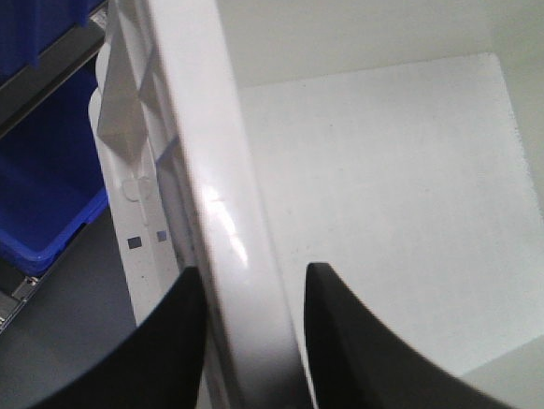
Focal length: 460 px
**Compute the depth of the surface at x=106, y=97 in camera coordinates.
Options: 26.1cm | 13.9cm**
26.1cm

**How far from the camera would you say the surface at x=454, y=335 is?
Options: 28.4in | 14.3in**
14.3in

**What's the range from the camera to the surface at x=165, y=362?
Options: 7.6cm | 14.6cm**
7.6cm

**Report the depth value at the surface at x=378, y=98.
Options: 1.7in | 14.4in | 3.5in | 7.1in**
14.4in

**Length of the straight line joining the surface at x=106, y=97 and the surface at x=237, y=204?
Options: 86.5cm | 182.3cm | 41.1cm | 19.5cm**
19.5cm

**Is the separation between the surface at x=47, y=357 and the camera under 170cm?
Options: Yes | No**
Yes

